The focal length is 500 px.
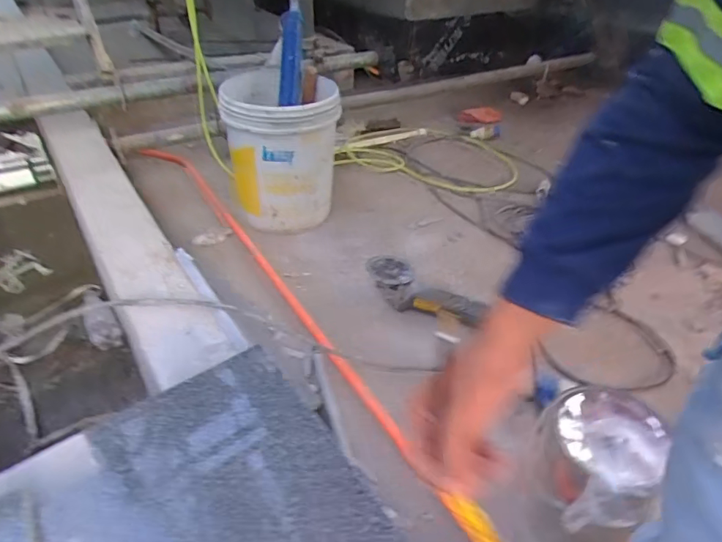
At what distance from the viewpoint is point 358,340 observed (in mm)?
988

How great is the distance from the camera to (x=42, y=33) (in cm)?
116.5

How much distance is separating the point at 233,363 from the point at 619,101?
48.7 centimetres

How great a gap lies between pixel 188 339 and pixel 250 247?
1.609ft

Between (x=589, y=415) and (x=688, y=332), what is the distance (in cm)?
54.8

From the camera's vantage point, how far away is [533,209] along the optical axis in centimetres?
149.8

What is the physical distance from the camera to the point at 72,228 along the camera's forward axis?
1287mm

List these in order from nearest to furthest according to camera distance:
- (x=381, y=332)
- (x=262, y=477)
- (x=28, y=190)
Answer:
(x=262, y=477)
(x=381, y=332)
(x=28, y=190)

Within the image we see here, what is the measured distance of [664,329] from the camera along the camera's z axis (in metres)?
1.069

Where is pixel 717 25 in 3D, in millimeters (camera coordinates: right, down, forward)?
(194, -134, 271)

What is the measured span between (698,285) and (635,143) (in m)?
1.141

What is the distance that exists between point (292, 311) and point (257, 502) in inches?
23.60

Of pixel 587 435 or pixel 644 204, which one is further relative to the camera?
pixel 587 435

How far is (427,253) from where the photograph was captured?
1.283m

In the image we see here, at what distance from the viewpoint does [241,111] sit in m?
1.094

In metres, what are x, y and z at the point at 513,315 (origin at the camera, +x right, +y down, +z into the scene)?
(0.114, 0.033, 0.371)

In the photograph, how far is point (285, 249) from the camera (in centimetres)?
122.5

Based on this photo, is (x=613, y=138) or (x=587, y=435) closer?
(x=613, y=138)

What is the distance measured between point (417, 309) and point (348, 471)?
613mm

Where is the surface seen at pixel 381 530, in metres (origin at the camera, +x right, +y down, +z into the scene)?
(0.019, 0.241, 0.463)

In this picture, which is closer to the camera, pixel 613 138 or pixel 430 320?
pixel 613 138

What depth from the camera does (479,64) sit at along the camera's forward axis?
2.552 meters

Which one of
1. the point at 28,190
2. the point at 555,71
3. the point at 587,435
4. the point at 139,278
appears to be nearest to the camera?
the point at 587,435
